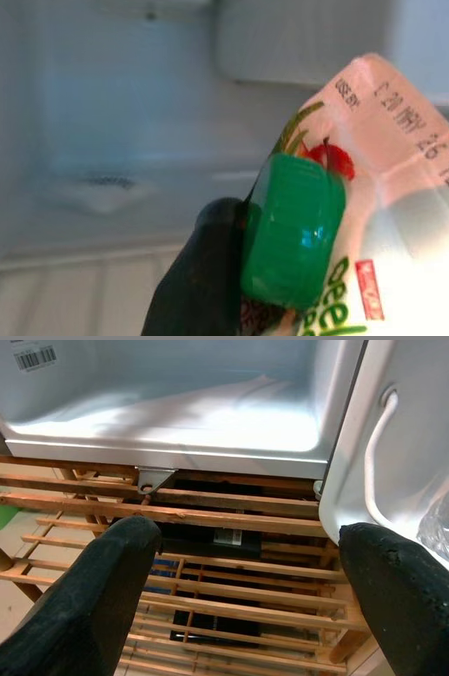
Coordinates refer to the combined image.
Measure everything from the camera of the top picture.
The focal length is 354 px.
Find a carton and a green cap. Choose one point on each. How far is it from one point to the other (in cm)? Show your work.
Carton: pixel (396, 228), depth ~ 5.8 cm
Green cap: pixel (297, 232), depth ~ 5.9 cm
Gap across the image ~ 1.6 cm
Depth gap = 5.9 - 5.8 = 0.1 cm
Total distance = sqrt(gap across the image**2 + depth gap**2) = sqrt(1.6**2 + 0.1**2) = 1.6 cm
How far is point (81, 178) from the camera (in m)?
0.296
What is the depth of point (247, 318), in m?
0.069
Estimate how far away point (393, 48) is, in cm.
9.3
